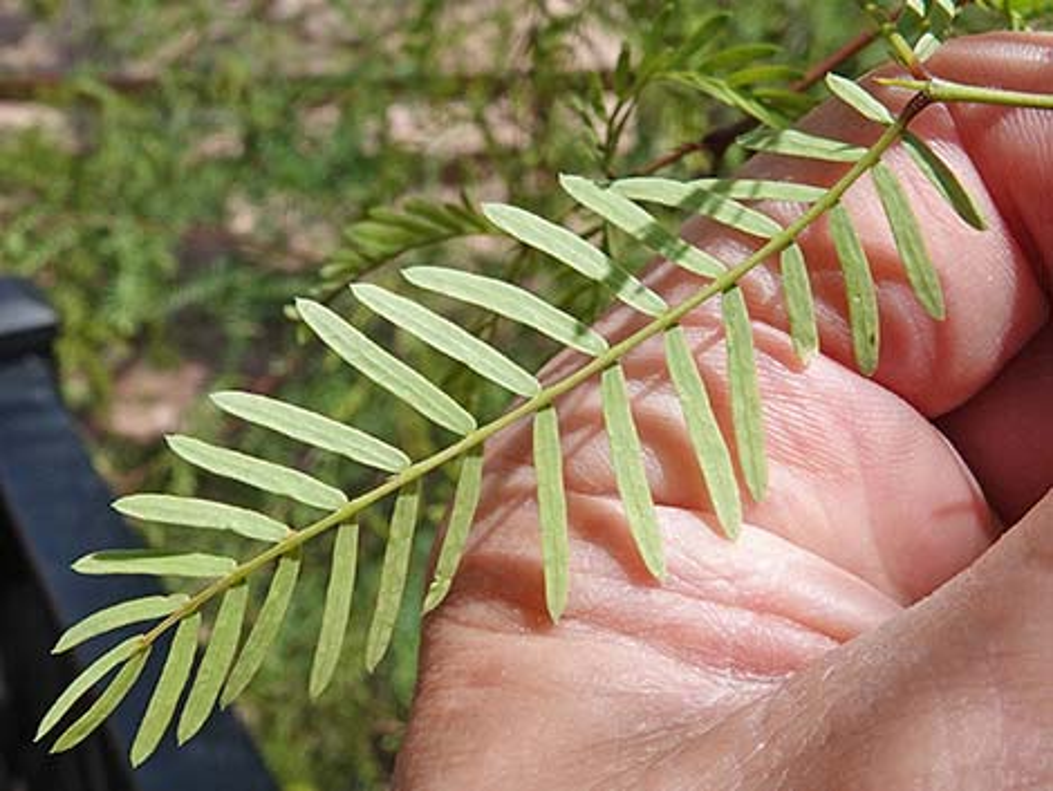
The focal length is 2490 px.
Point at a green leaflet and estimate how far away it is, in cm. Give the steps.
Position in the image: (552, 509)
Edge pixels: (545, 408), (558, 621)
Size in the image = sqrt((558 - 545)^2 + (621 - 408)^2) = 213 px
Actual size ≈ 1.9 cm
Distance from the camera = focal length * actual size / size in the image = 2490 * 1.9 / 213 = 22.2 cm
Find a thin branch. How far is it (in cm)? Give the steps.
Position in the image: (552, 391)
Edge pixels: (142, 646), (928, 101)
Size in the image = sqrt((928 - 142)^2 + (646 - 101)^2) = 956 px
Actual size ≈ 8.5 cm
Distance from the camera = focal length * actual size / size in the image = 2490 * 8.5 / 956 = 22.1 cm
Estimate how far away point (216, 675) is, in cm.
21.2
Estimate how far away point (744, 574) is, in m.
0.25
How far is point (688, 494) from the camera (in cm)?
24.4
